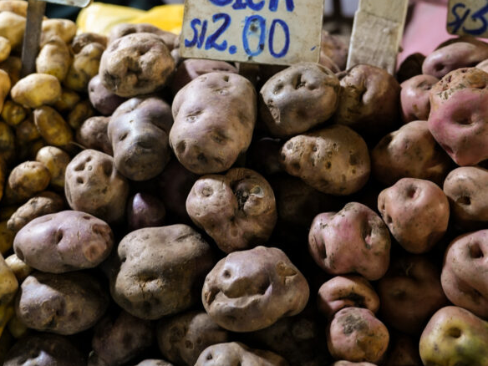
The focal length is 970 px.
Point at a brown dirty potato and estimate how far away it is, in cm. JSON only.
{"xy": [253, 289], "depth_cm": 84.7}
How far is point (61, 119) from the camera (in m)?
1.043
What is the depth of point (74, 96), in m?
1.070
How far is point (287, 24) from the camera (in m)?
0.980
